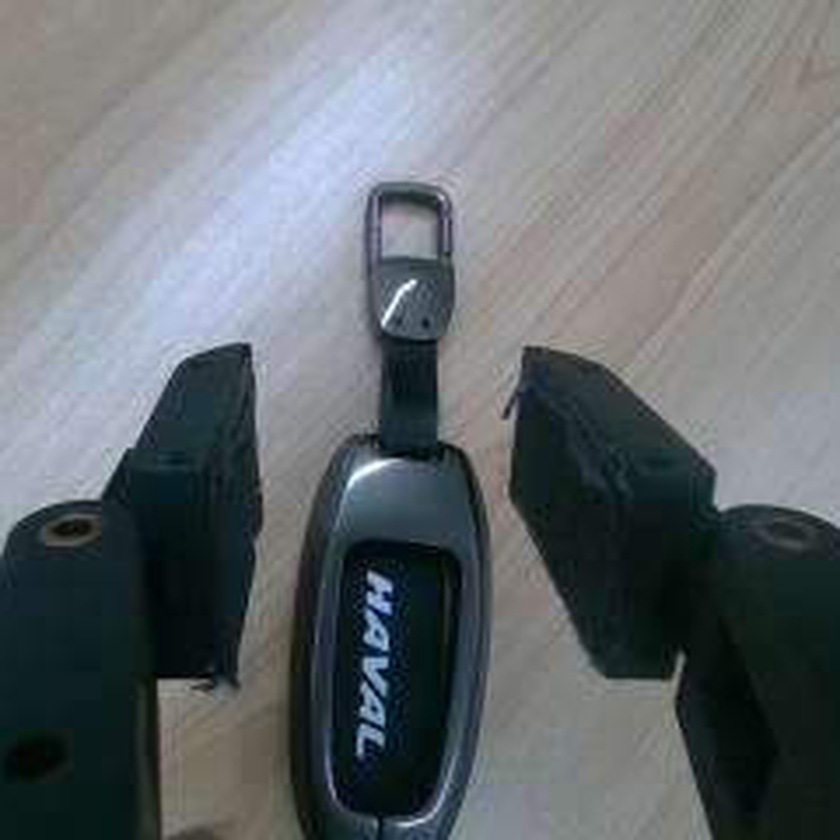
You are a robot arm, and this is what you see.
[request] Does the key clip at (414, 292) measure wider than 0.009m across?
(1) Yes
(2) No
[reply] 1
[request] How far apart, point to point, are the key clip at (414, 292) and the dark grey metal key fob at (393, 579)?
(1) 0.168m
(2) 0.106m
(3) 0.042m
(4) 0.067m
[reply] 4
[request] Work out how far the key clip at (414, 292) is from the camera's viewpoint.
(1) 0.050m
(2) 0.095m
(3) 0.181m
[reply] 3
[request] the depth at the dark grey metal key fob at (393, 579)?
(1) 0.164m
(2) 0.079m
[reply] 1
